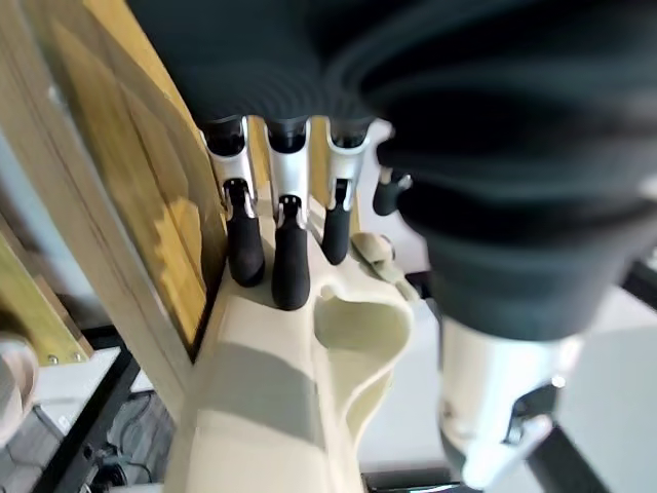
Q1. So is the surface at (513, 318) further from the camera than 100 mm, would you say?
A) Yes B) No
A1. B)

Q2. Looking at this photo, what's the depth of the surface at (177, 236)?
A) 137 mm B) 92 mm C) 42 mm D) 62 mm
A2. B)

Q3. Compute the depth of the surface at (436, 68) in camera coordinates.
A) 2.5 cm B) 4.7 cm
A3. B)

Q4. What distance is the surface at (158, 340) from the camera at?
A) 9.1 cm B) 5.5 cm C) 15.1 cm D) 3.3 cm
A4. A)

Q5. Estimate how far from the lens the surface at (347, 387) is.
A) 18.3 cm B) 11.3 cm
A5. B)

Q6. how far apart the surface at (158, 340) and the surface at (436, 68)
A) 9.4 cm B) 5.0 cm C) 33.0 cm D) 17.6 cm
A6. A)

